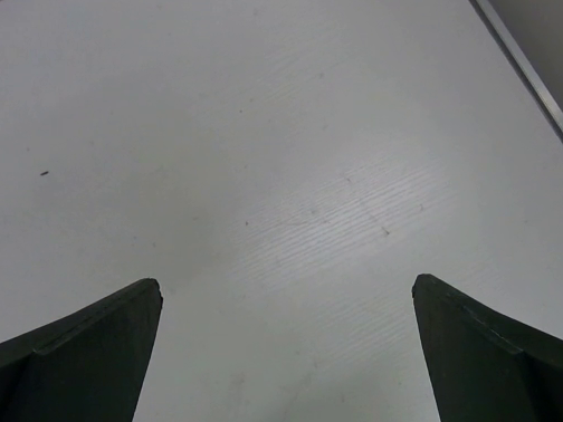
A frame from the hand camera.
Need the closer of point (75,178) and point (351,411) to the camera.
Answer:
Point (351,411).
Find the depth of point (512,185). Use cm.
Answer:
37.9 cm.
Where along the depth axis is point (506,376), counting from the camera, in cm?
Answer:
7.9 cm.
Distance of point (531,38) from the lens, in cm?
Answer:
43.4 cm.
Estimate the distance from the camera to point (256,106). Use cm.
Answer:
41.6 cm.
what's the real distance point (256,106) to point (442,99)
Use cm.
Answer:
17.2 cm.
Along the viewing direction, how far away is point (442,99), in cm?
Answer:
40.1 cm.
